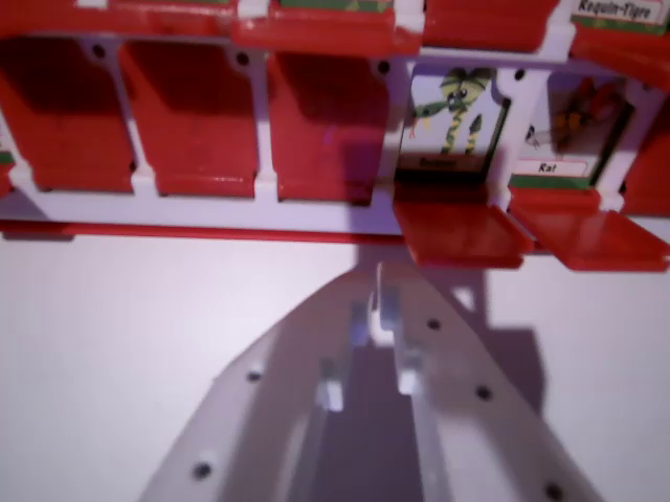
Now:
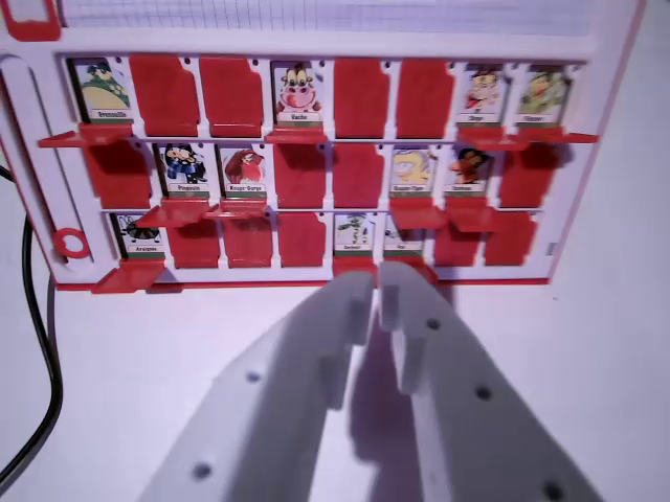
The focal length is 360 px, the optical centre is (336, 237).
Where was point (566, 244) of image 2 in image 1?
out of view
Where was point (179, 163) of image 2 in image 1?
out of view
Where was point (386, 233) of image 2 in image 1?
[528, 132]
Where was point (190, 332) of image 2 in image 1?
[86, 324]
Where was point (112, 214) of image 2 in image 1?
out of view
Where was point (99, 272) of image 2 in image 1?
out of view
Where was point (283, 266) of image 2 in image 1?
[282, 198]
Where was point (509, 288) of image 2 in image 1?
out of view
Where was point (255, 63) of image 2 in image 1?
out of view
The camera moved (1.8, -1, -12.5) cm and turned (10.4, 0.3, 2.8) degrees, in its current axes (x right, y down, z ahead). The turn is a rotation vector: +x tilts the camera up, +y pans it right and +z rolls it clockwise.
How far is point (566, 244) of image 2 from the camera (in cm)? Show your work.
In image 1: out of view, so can't triangulate
Depth ≈ 25.8 cm
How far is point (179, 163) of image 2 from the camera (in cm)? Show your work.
In image 1: out of view, so can't triangulate
Depth ≈ 20.2 cm
